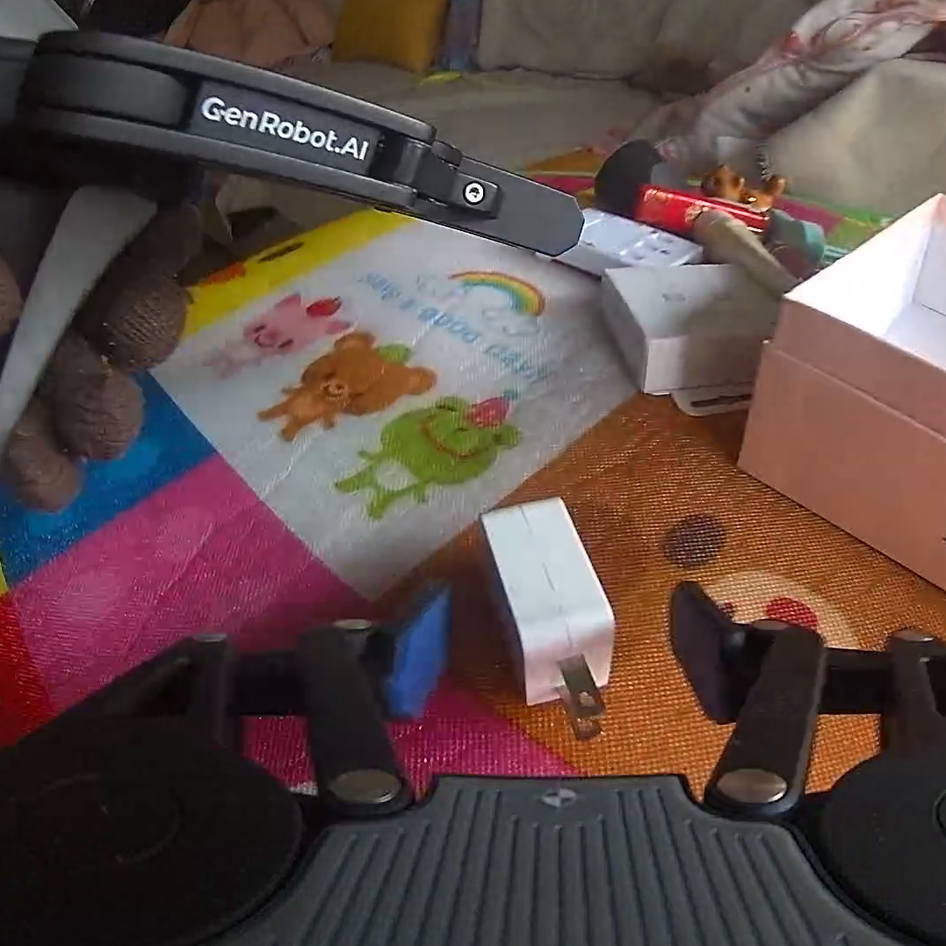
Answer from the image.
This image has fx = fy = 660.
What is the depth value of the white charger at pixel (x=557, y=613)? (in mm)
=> 139
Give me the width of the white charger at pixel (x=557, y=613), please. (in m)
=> 0.023
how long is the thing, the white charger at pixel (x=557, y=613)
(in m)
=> 0.059
